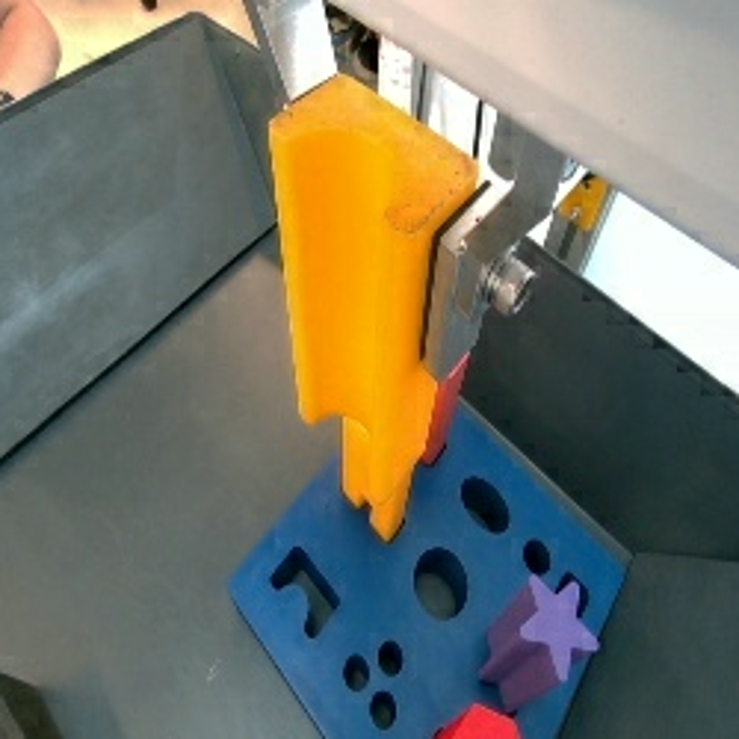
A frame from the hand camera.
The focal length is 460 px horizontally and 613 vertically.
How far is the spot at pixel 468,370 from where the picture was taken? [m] 0.489 meters
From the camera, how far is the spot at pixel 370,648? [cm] 34.1 centimeters
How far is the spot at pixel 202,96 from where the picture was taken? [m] 0.551 meters
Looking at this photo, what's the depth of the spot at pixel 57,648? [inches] 14.7 inches
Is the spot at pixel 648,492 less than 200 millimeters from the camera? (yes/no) no
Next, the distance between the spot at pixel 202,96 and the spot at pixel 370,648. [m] 0.499 meters
